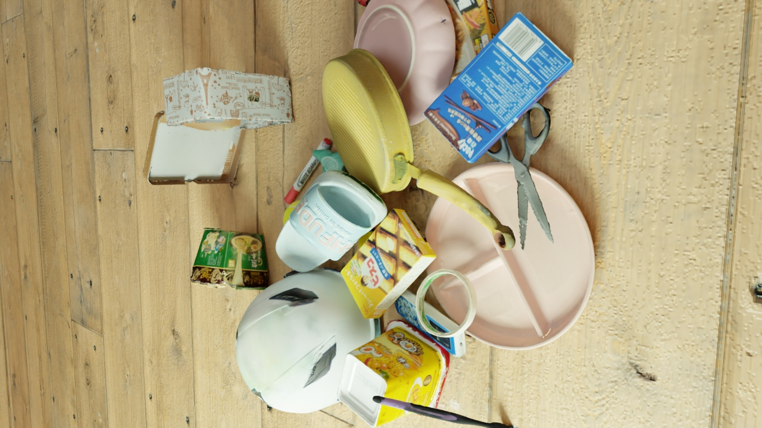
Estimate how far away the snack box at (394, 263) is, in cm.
75.9
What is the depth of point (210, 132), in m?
0.866
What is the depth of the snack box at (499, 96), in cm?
63.1
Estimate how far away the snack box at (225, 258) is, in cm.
100.7
